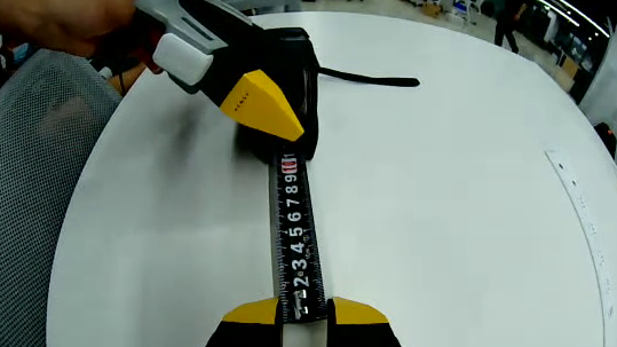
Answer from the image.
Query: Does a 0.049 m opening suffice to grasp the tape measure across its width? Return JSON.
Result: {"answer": true}
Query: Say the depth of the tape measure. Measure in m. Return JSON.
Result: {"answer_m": 0.110}
